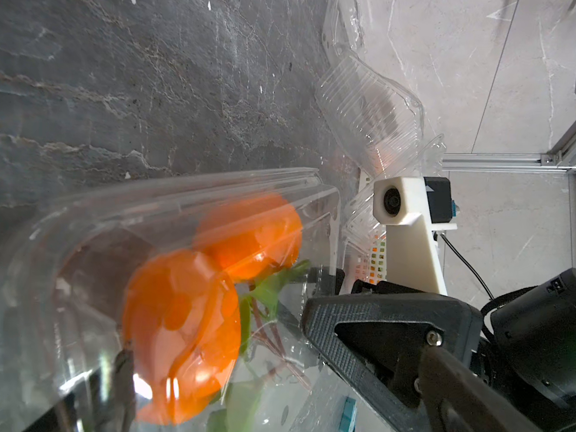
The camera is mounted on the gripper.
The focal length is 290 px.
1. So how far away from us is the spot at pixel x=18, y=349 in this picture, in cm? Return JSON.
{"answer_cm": 10.8}
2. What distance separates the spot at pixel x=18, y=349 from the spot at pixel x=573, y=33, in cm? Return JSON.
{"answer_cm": 65.6}
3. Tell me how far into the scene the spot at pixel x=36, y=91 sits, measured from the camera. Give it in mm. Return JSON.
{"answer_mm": 104}
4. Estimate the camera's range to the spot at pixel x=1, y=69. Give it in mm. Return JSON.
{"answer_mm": 95}
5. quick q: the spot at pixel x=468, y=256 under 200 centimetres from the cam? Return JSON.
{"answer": true}
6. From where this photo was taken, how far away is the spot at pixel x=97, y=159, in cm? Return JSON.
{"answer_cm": 12.7}
